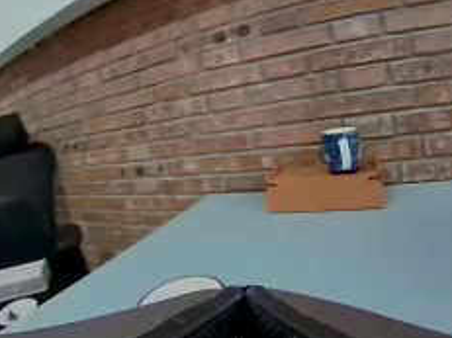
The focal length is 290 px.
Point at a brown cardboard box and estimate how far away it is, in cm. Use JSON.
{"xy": [302, 184], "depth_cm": 59.5}
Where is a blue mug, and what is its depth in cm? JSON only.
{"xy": [341, 143], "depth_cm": 55.4}
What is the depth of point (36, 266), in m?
1.034
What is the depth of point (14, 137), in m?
1.080
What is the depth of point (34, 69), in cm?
114.8
